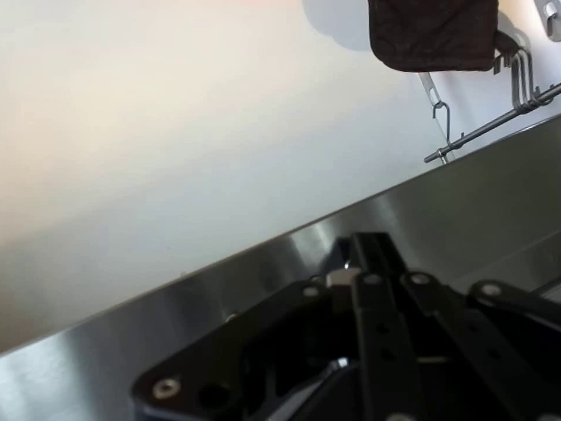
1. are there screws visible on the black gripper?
yes, several
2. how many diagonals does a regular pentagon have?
five
3. Give me the depth of the point at column 508, row 210. Report lengths in centimeters. Leave out the unit.
19.0
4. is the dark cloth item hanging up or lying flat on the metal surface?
hanging up
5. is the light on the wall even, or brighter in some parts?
brighter in some parts
